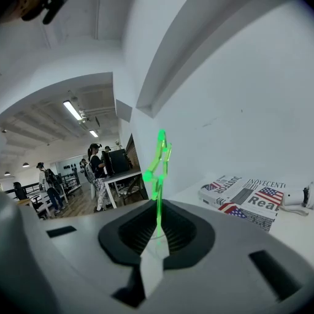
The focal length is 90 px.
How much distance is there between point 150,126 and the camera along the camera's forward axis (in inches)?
35.91

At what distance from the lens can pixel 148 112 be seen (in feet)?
2.999

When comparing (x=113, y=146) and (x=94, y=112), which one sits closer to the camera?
(x=94, y=112)

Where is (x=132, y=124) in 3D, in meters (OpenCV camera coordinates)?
(-0.291, -0.394, 1.048)

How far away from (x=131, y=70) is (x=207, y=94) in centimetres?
90.2

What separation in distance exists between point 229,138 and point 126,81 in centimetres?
115.2

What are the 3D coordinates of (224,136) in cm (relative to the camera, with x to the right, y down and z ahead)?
(28.9, -8.8, 33.9)

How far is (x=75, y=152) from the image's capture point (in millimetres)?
4609

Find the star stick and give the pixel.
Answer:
[160,161]

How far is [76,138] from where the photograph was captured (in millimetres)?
4768

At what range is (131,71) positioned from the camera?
0.727m

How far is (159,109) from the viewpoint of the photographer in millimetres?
772

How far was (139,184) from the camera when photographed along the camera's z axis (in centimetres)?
183.5

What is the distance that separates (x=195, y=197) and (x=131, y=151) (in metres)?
2.776

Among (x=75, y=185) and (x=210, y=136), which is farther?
(x=75, y=185)

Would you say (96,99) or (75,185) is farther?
(75,185)

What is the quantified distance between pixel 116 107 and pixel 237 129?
1172 mm

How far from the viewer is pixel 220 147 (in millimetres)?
369
